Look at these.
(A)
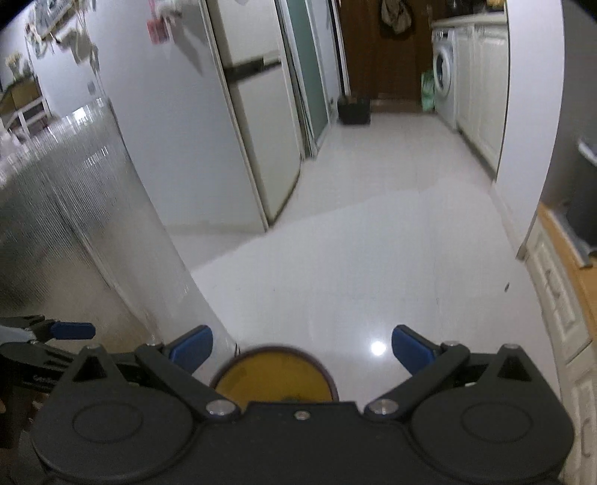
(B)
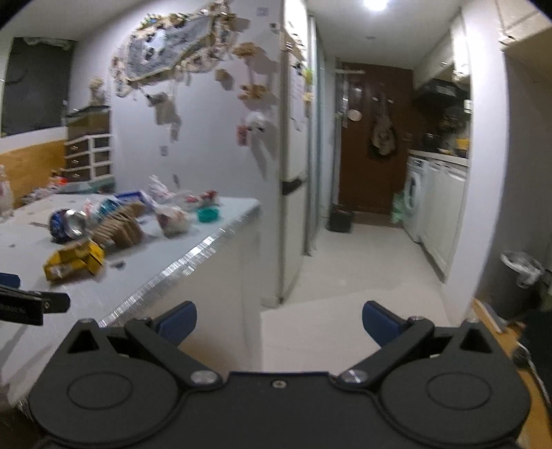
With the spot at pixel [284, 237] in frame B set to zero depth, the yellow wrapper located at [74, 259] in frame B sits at -103.7 cm.
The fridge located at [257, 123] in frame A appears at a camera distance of 97.4 cm.
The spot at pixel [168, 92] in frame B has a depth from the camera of 113.4 cm.
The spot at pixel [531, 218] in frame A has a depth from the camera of 74.4 cm.
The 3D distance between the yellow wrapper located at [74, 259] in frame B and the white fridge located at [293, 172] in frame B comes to 113.6 cm.
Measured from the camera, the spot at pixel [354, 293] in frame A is 89.9 cm away.
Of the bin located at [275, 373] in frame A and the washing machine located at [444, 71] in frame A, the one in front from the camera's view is the bin.
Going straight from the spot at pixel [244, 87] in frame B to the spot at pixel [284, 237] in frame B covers 77.4 cm.
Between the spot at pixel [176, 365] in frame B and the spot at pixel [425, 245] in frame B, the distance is 235.2 cm.
